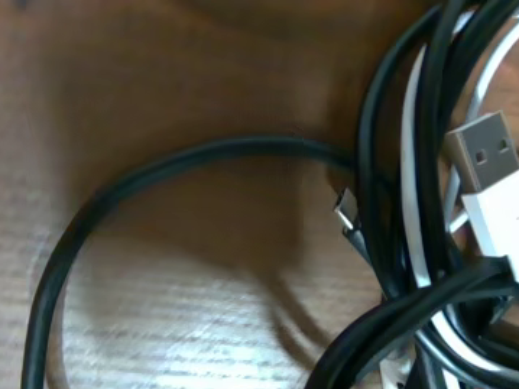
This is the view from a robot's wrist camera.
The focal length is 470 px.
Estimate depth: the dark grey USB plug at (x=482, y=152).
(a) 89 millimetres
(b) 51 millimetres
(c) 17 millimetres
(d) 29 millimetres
a
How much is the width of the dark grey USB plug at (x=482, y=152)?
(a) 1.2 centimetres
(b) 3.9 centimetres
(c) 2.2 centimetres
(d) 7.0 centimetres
a
